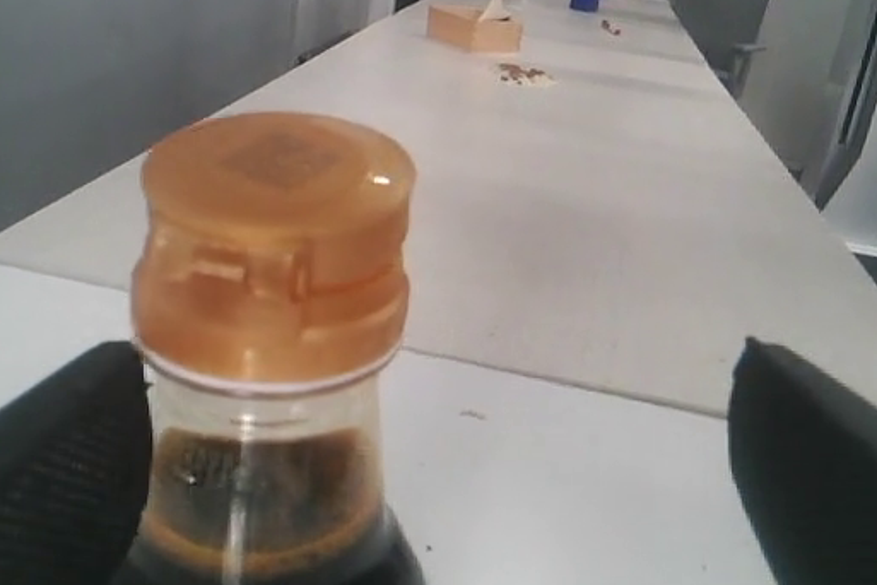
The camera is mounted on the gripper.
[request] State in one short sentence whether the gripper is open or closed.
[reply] The gripper is open.
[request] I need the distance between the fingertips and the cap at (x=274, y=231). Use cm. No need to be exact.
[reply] 4 cm
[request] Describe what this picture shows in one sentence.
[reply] A bottle of dark liquid with an orange cap stands between two black gripper fingers, with a long pale table stretching into the background where a tissue box and some crumbs or small bits lie.
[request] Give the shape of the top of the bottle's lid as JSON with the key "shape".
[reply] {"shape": "round"}
